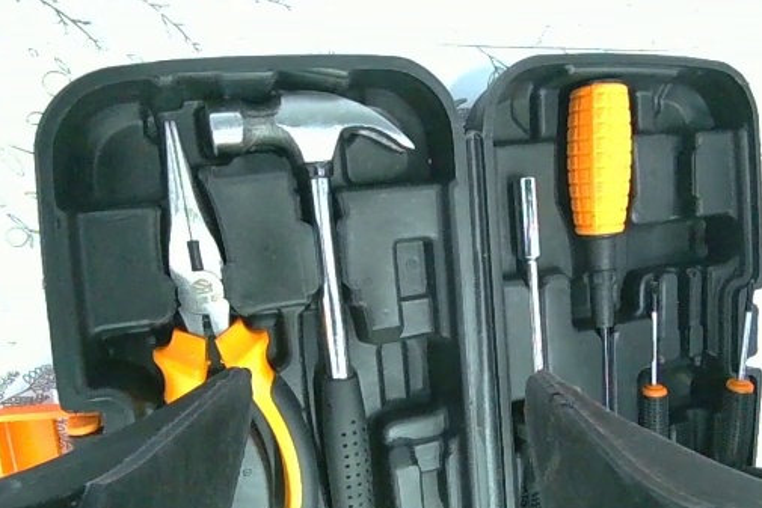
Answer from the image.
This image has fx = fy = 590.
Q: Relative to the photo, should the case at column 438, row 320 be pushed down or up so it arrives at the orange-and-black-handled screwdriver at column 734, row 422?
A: down
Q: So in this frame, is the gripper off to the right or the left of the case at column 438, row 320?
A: left
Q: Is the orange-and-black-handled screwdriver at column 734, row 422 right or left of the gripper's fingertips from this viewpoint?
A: right
